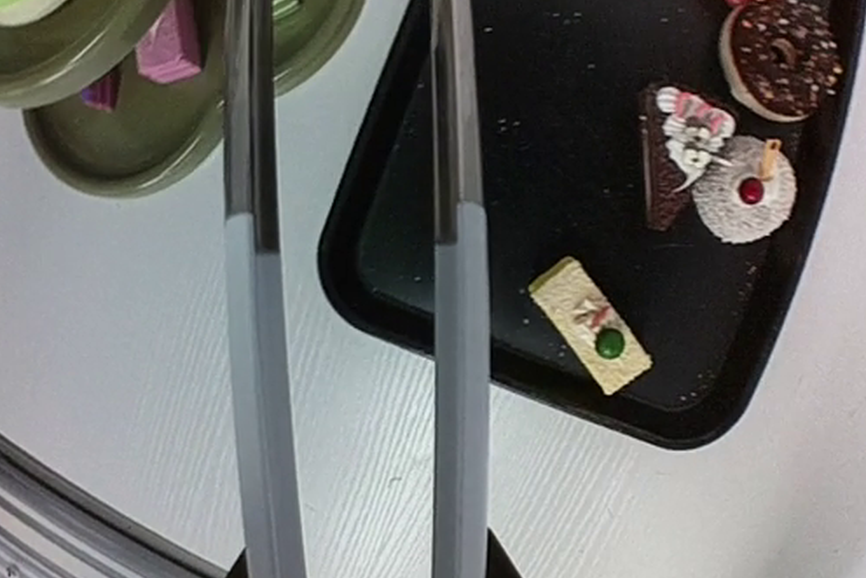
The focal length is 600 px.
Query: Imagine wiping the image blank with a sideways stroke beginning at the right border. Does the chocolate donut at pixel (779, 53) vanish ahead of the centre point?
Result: Yes
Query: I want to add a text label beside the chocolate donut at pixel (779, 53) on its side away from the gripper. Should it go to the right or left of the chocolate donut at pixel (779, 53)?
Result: Right
